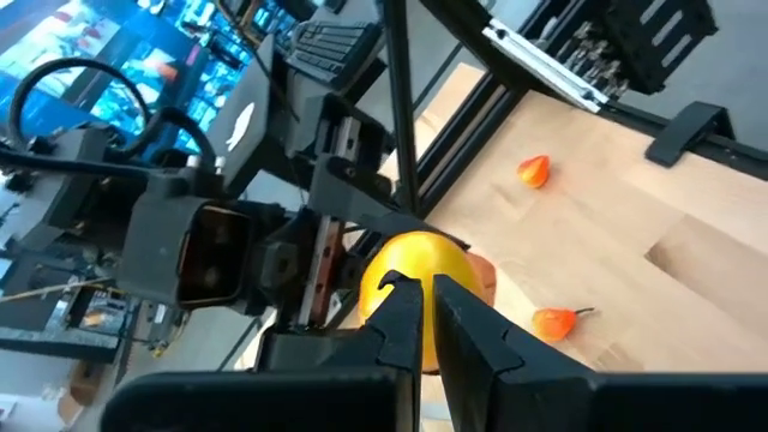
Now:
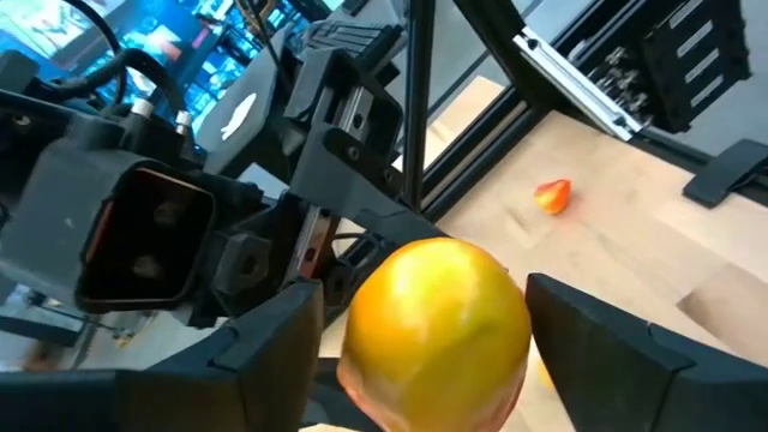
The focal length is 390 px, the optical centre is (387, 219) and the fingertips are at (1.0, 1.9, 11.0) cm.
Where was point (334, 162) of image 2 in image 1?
[336, 182]
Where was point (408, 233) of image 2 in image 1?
[398, 228]
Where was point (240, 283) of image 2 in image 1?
[279, 279]
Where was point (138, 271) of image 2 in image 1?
[208, 279]
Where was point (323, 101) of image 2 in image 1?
[321, 133]
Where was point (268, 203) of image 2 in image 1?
[289, 216]
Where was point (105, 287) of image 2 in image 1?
[192, 292]
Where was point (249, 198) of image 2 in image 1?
[275, 215]
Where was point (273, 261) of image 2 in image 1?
[300, 260]
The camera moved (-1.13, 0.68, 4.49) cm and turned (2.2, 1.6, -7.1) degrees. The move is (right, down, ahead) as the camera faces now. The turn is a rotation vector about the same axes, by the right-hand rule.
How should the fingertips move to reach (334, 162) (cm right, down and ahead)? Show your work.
In image 1: (336, 182)
Lens distortion: small
Corrected for the turn = (336, 182) rotated by (-2.2, -1.6, 7.1) degrees = (329, 190)
Disparity in y = 190 − 162 = 28 px
Pixels from centre = 190 − 219 = -29 px
Depth = (focal length × move down − pixels from centre × move ahead) / disparity = (390 × 0.68 − (-29) × 4.49) / 28 = (265.2 − (-130.21)) / 28 = 395.41 / 28 = 14.1 cm
Right of the camera = (x − centre x) × depth / focal length = (334 − 387) × 14.1 / 390 = -1.9 cm
Down from the camera = (y − centre y) × depth / focal length = (162 − 219) × 14.1 / 390 = -2.1 cm
Offset = (right, down, depth) − fingertips = (-1.9, -2.1, 14.1) − (1.0, 1.9, 11.0) = (-2.9, -4.0, 3.1) cm
If I closed now, would that point be between the fingertips? no
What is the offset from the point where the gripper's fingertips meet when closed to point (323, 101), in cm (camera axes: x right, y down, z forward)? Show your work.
In image 1: (321, 133)
Lens distortion: small
Corrected for the turn = (321, 133) rotated by (-2.2, -1.6, 7.1) degrees = (321, 140)
Disparity in y = 140 − 101 = 39 px
Pixels from centre = 140 − 219 = -79 px
Depth = (focal length × move down − pixels from centre × move ahead) / disparity = (390 × 0.68 − (-79) × 4.49) / 39 = (265.2 − (-354.71)) / 39 = 619.91 / 39 = 15.9 cm
Right of the camera = (x − centre x) × depth / focal length = (323 − 387) × 15.9 / 390 = -2.6 cm
Down from the camera = (y − centre y) × depth / focal length = (101 − 219) × 15.9 / 390 = -4.8 cm
Offset = (right, down, depth) − fingertips = (-2.6, -4.8, 15.9) − (1.0, 1.9, 11.0) = (-3.6, -6.7, 4.9) cm
If I closed now, would that point be between the fingertips? no
